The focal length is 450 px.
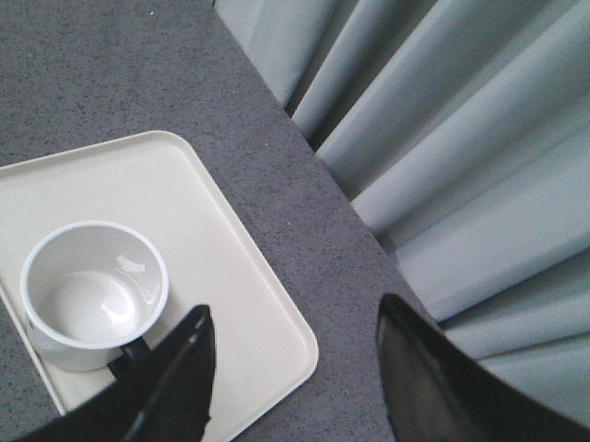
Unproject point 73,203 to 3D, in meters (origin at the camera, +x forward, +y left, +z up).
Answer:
(0.432, 0.213, 0.008)

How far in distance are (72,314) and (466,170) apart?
1.295 feet

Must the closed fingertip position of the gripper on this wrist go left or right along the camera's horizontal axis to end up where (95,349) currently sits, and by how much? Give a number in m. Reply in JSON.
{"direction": "left", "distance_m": 0.131}

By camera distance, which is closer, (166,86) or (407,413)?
(407,413)

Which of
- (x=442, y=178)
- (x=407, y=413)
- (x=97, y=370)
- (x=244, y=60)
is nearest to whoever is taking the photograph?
(x=407, y=413)

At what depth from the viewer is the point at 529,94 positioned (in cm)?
39.3

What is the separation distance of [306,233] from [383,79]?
0.19m

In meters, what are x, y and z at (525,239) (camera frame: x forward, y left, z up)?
(0.432, -0.216, -0.027)

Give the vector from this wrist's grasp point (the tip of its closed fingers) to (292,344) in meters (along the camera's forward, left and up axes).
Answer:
(0.331, 0.006, -0.101)

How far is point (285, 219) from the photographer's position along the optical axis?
0.53 meters

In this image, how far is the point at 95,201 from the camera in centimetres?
44.2

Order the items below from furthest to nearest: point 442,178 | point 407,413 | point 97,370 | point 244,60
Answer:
point 244,60
point 442,178
point 97,370
point 407,413

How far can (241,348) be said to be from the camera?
42.5 centimetres

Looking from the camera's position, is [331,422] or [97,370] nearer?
[97,370]

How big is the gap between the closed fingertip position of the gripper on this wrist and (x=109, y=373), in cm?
31.3

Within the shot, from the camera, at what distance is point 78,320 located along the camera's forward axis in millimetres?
381

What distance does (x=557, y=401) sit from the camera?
459 millimetres

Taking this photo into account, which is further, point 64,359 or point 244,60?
point 244,60

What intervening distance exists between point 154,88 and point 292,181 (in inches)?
7.99

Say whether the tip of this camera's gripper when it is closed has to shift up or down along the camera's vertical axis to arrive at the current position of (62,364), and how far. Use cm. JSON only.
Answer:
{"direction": "down", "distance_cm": 8.3}

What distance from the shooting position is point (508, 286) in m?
0.48

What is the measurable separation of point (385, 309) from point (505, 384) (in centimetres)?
3.6

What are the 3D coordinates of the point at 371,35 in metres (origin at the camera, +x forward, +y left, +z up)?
(0.503, -0.082, 0.195)

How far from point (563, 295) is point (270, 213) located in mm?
307

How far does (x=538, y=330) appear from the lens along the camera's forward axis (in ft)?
1.47

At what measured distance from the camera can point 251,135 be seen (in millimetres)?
581

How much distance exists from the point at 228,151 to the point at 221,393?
0.915ft
